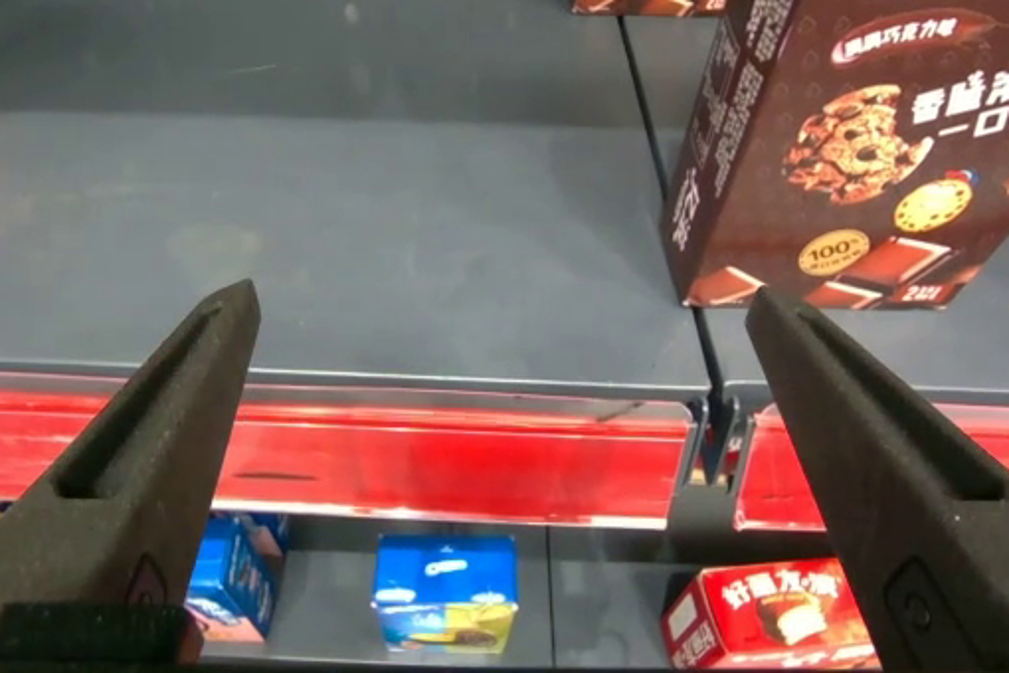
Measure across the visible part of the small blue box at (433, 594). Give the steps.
True span ≈ 9.8 cm
Opposite edges: (372, 594), (517, 594)
Span in the image = 517 - 372 = 145 px
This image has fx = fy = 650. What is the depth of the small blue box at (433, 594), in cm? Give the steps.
Distance = focal length × true span / span in the image = 650 × 9.8 / 145 = 43.9 cm
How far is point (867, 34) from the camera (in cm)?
14.4
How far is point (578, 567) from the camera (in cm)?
57.1
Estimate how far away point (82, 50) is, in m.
0.328
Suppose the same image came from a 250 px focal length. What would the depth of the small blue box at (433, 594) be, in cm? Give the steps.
Distance = focal length × true span / span in the image = 250 × 9.8 / 145 = 16.9 cm
